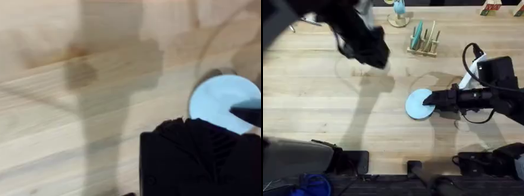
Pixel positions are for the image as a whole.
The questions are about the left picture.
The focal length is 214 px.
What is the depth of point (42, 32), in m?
0.25
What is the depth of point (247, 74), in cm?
38.1
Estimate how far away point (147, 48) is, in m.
0.30
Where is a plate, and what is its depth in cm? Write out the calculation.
Location: (216, 96)
Edge pixels: (193, 88), (256, 108)
Span in pixels = √((256 − 193)² + (108 − 88)²) = 66 px
True span ≈ 11.0 cm
Distance = focal length × true span / span in pixels = 214 × 11.0 / 66 = 35.7 cm
